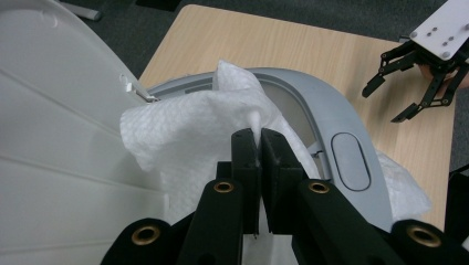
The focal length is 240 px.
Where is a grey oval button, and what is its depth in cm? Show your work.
Position in the image: (354, 173)
Edge pixels: (340, 133), (359, 190)
Span in the image = sqrt((359 - 340)**2 + (190 - 133)**2) = 60 px
Physical span ~ 4.2 cm
Distance = focal length * physical span / span in the image = 240 * 4.2 / 60 = 16.8 cm
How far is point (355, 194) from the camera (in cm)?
15.8
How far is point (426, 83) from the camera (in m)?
0.44
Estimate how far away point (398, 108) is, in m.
0.43
